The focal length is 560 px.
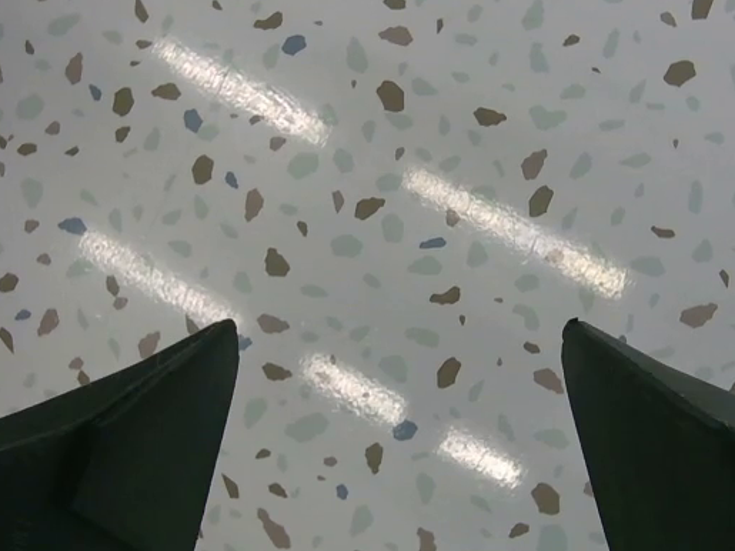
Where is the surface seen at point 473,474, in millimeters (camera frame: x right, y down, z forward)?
(66, 124, 346)

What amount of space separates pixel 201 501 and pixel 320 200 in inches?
9.85

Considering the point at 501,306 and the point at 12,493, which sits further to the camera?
the point at 501,306

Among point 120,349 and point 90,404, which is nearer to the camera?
point 90,404

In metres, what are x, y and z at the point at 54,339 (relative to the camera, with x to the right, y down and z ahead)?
(-0.208, 0.042, 0.386)

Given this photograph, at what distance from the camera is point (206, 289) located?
0.369 m

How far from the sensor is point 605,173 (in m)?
0.329

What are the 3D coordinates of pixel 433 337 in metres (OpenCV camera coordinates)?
(0.041, 0.038, 0.348)

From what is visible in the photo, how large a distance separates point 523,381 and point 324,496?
145 mm

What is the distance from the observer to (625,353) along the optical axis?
0.117 meters

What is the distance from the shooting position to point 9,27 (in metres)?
0.385

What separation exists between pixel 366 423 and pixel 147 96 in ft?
0.833

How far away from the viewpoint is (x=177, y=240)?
0.371 m

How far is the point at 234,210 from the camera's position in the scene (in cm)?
36.5

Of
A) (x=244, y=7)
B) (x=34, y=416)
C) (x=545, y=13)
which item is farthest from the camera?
(x=244, y=7)

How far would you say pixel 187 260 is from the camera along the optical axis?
371mm

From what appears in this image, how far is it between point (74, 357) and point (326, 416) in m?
0.174

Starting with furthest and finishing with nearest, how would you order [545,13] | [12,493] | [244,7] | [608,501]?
[244,7] → [545,13] → [608,501] → [12,493]

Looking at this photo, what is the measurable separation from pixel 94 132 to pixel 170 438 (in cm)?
32.9

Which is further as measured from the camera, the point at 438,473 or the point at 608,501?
the point at 438,473

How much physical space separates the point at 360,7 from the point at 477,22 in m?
0.074

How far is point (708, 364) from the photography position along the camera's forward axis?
0.323 m

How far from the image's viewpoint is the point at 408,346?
350 millimetres
